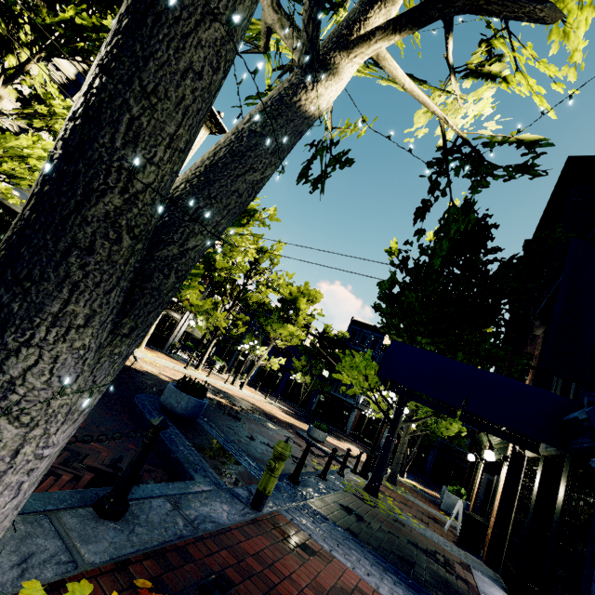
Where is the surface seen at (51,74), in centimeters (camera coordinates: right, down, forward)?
(-1039, -941, 1257)

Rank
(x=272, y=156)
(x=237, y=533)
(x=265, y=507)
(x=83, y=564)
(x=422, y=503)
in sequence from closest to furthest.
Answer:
1. (x=272, y=156)
2. (x=83, y=564)
3. (x=237, y=533)
4. (x=265, y=507)
5. (x=422, y=503)

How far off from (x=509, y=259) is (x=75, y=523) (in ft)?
37.1

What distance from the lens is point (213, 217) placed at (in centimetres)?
152

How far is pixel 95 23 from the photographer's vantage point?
7820 millimetres

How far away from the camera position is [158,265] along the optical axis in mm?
1324

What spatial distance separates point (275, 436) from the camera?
1150 cm

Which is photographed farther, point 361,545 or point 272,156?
point 361,545

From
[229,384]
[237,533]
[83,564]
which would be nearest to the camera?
[83,564]

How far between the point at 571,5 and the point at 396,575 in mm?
7887

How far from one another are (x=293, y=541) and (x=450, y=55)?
23.3ft

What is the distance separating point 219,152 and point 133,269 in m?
0.88

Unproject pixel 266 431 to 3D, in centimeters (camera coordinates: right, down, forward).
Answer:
(-120, 518, 1147)

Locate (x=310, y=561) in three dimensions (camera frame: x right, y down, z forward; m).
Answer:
(0.17, 3.28, 3.71)

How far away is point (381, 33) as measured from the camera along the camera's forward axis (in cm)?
213

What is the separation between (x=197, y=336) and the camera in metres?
26.1

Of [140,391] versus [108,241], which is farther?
[140,391]

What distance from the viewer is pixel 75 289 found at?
0.94 m

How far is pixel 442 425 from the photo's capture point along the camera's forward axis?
12.8m

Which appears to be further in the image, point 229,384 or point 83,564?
point 229,384

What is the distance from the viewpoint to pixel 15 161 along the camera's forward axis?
29.9ft

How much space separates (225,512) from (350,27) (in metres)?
5.15

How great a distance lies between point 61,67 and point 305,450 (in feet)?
58.1
